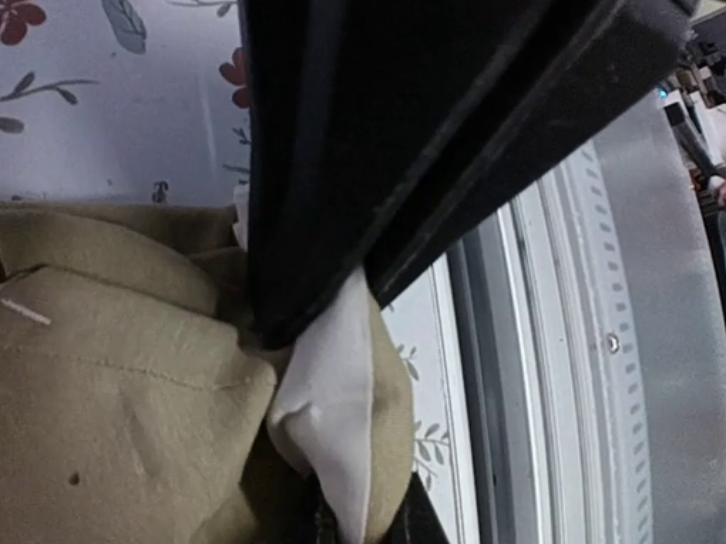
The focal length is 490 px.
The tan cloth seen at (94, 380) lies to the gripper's left.
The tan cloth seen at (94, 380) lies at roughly 0.065 m from the camera.
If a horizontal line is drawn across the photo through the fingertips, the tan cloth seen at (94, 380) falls above it.
